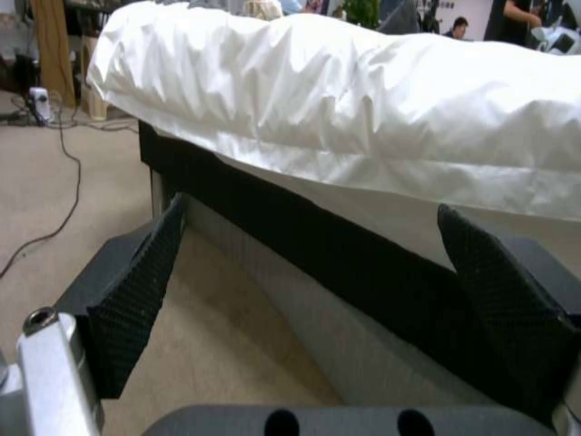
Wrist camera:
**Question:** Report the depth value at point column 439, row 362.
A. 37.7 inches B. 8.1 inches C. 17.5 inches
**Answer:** C.

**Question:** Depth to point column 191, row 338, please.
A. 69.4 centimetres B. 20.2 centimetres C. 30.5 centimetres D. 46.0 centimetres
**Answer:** A.

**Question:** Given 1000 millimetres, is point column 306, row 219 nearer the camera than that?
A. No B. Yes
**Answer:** B.

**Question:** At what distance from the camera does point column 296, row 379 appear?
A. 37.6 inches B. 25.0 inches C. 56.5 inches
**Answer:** B.

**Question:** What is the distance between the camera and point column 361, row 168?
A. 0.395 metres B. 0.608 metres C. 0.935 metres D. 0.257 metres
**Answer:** A.

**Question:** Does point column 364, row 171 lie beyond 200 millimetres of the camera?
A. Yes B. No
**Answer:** A.

